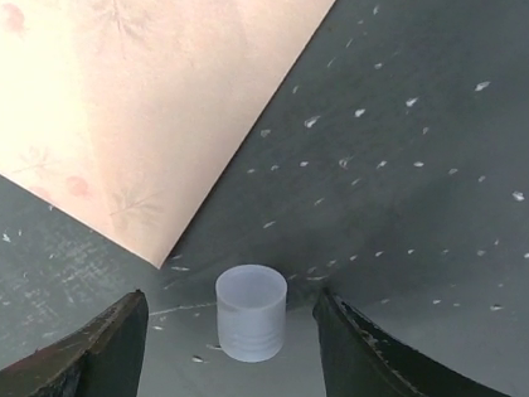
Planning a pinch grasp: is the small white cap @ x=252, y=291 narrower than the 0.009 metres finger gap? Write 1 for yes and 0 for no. 0
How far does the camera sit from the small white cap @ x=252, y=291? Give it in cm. 13.8 centimetres
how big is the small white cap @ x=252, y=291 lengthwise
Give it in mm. 28 millimetres
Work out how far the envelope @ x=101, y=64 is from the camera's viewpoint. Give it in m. 0.120 metres
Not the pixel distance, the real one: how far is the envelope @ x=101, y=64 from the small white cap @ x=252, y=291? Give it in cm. 7.1 centimetres
